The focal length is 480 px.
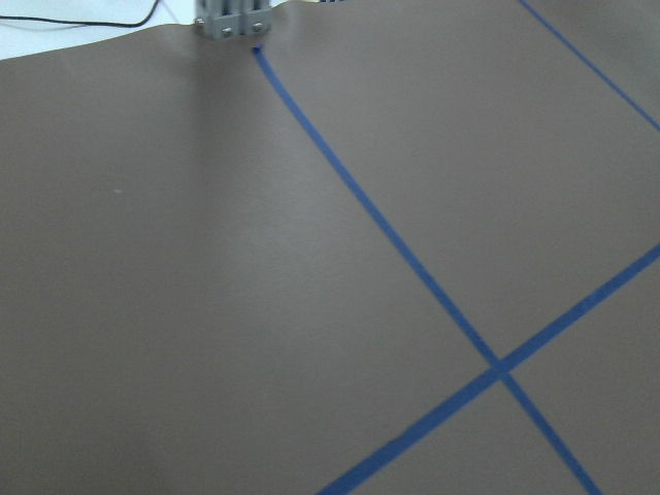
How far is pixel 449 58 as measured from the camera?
53.2 centimetres

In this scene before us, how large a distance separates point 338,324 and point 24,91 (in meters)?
0.302

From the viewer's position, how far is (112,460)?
0.258 metres

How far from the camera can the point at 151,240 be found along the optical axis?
1.086 ft

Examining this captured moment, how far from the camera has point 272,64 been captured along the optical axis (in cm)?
45.6

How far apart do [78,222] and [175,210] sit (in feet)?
0.209

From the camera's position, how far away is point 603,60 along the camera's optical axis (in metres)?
0.617

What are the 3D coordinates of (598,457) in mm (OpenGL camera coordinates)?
(185, -143, -328)

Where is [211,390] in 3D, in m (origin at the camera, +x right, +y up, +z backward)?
(-0.071, -0.085, -0.289)

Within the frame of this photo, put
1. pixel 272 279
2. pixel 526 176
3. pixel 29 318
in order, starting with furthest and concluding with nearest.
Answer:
pixel 526 176, pixel 272 279, pixel 29 318

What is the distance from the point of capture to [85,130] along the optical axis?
0.365 meters

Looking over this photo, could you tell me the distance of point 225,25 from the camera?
1.472 feet

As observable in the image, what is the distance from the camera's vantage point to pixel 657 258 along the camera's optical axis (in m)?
0.446

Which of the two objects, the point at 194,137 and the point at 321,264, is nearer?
the point at 321,264

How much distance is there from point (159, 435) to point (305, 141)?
25.7 cm

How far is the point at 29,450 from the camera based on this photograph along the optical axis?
251mm

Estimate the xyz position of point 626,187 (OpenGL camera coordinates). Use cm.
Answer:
(30.5, 6.4, -49.1)

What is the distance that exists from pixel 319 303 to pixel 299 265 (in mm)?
33

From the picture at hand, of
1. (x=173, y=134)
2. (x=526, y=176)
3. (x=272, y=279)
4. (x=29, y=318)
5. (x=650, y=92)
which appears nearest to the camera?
(x=29, y=318)

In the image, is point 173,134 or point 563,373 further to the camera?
point 173,134

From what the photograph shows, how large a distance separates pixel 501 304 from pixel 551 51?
1.288 ft

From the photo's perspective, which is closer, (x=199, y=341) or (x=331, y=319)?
(x=199, y=341)

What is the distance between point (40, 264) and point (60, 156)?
0.090 metres
